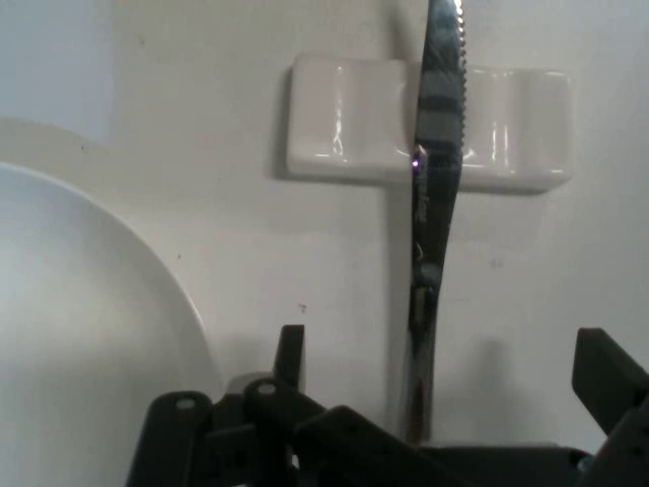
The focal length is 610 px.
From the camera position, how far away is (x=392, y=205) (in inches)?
9.06

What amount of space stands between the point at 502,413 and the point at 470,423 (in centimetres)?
1.3

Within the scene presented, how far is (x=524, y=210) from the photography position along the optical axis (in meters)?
0.232

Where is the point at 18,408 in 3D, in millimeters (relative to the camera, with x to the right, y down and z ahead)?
(-107, 58, 216)

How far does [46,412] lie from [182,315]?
0.199 ft

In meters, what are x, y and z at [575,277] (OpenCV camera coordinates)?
(0.094, 0.013, 0.232)

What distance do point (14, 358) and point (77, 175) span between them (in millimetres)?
68

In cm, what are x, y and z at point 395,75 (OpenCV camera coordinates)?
(2.5, -5.9, 21.7)

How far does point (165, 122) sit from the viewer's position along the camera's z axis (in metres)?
0.227

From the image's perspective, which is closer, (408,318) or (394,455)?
(394,455)

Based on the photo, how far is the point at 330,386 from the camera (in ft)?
0.743

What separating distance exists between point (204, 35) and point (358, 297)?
11.3 cm

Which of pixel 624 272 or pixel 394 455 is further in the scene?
pixel 624 272

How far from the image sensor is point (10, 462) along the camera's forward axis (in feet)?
0.702

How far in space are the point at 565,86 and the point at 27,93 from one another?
0.637 ft

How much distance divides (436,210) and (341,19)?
8.1cm

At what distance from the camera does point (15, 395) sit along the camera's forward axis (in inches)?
8.50

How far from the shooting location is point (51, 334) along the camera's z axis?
21.7 centimetres

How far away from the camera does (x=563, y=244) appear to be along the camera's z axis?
0.232 metres

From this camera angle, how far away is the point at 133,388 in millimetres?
216
